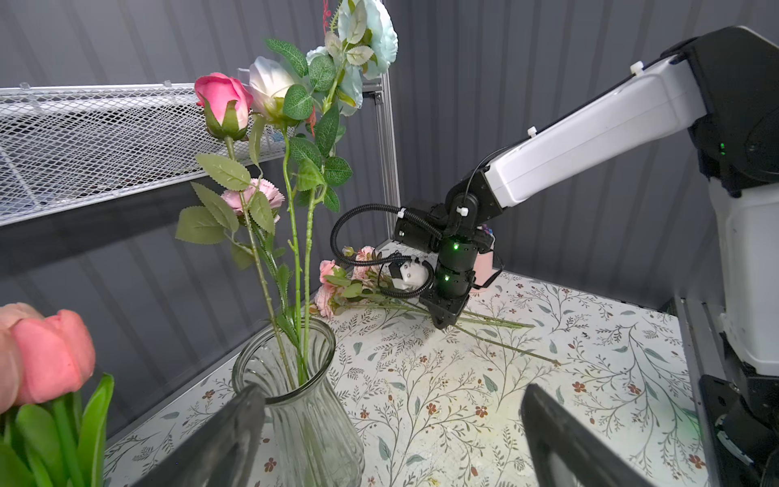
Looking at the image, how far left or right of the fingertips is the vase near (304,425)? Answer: left: 0.084m
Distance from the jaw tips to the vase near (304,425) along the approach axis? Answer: 0.102m
